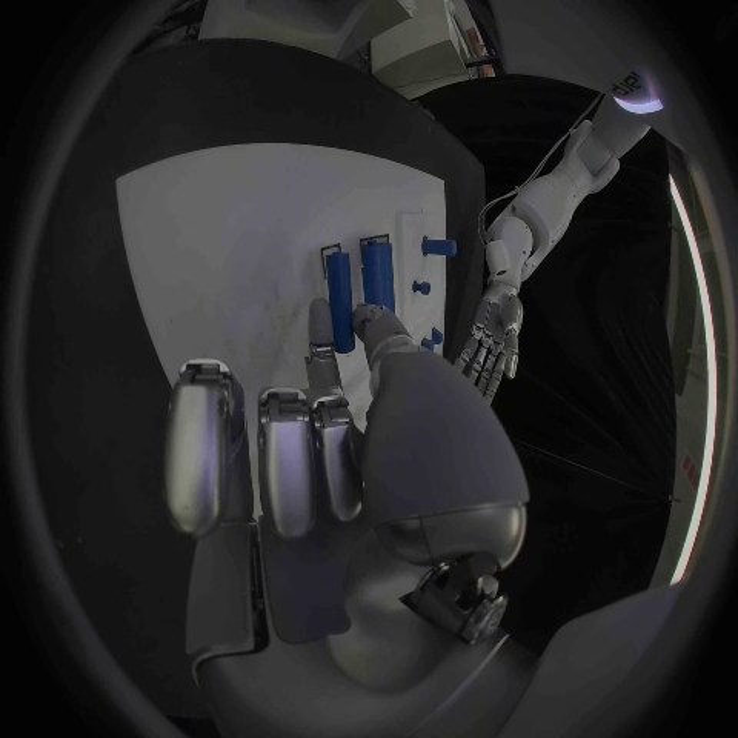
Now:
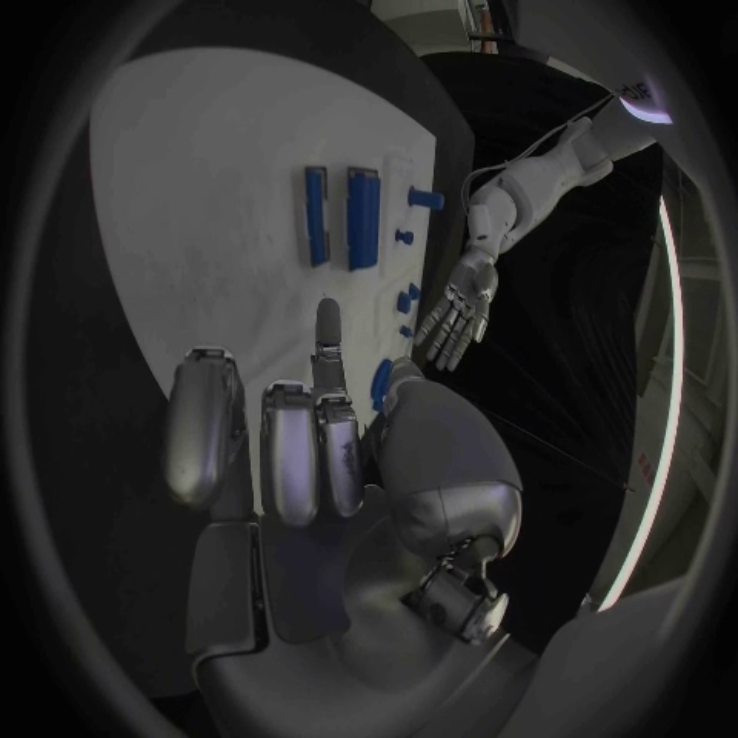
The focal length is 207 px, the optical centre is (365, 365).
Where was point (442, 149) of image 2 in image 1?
[451, 191]
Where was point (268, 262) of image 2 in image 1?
[293, 337]
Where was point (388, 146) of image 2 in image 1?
[397, 205]
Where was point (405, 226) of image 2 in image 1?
[421, 276]
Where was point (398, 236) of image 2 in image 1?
[416, 287]
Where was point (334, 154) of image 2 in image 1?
[346, 227]
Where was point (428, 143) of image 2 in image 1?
[436, 190]
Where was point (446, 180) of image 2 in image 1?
[459, 222]
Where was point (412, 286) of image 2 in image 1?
[435, 331]
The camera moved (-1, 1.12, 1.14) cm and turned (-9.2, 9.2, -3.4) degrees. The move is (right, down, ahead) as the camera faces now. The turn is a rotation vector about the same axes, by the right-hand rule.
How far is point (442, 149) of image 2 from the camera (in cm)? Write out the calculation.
Match in image 1: (451, 191)
Lens distortion: too large to triangulate
Estimated depth: about 28.4 cm
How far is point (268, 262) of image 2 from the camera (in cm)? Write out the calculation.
Match in image 1: (293, 337)
Lens distortion: too large to triangulate
Estimated depth: about 12.0 cm
